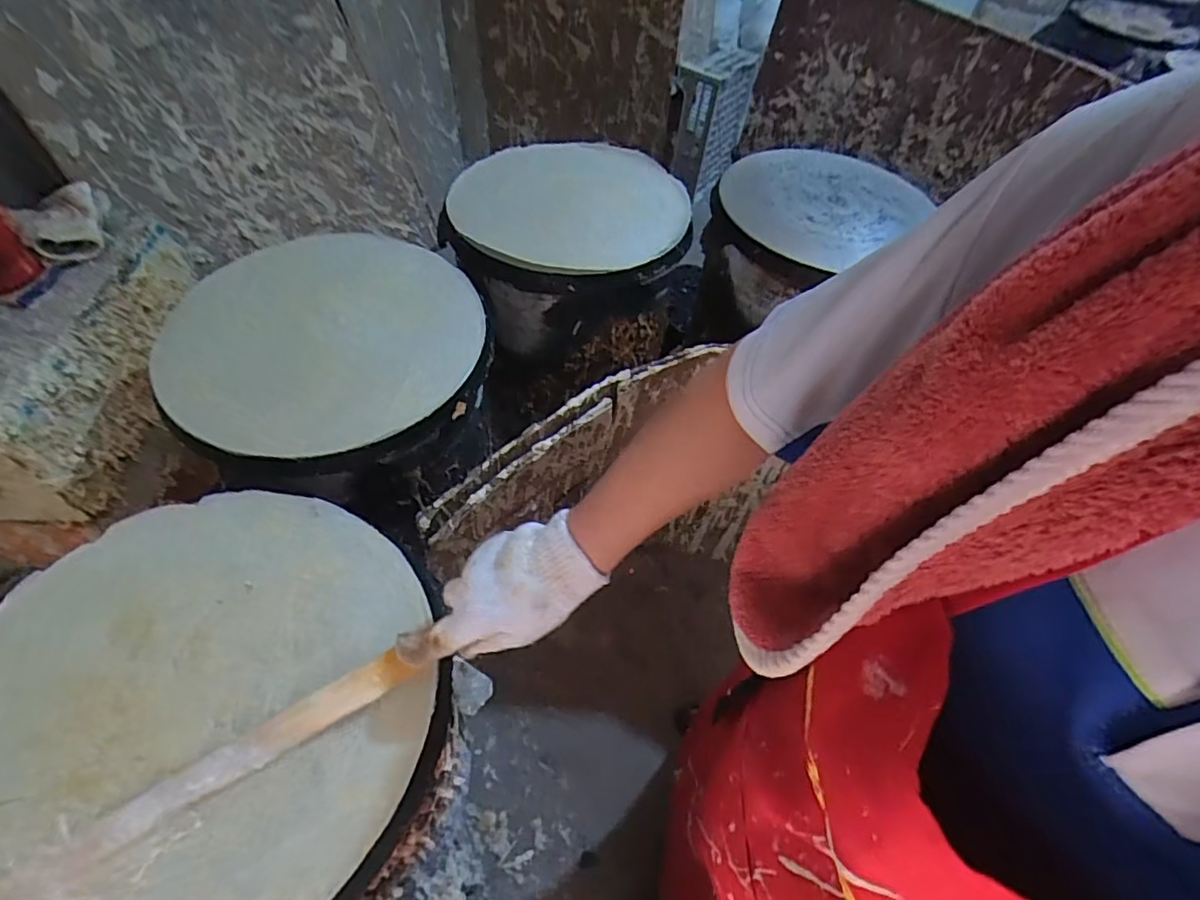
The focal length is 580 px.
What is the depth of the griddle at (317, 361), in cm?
72.4
